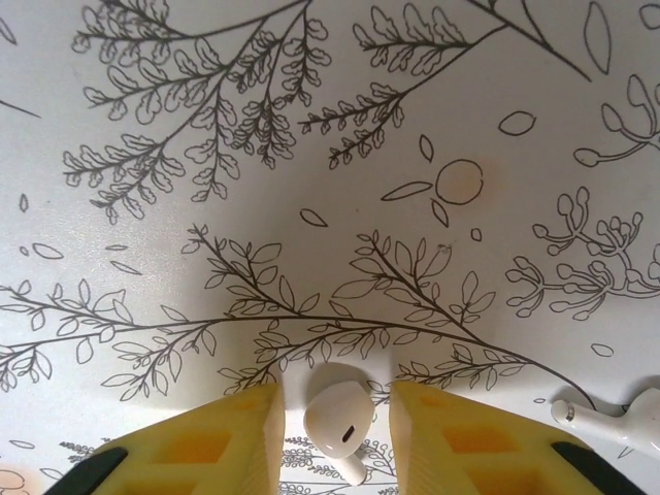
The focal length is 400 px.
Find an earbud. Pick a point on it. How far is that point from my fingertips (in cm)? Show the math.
Where the fingertips would meet: pixel (338, 400), depth ~ 9.3 cm
Earbud: pixel (340, 413), depth ~ 9.1 cm
Ahead = object depth - fingertip depth = 9.1 - 9.3 = -0.2 cm
Right of the fingertips ~ 0.1 cm
Down from the fingertips ~ 0.2 cm
Distance = sqrt(ahead**2 + right**2 + down**2) = sqrt((-0.2)**2 + 0.1**2 + 0.2**2) = 0.3 cm
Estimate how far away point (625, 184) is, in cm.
7.7
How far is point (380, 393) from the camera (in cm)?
9.7
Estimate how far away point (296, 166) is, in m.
0.071
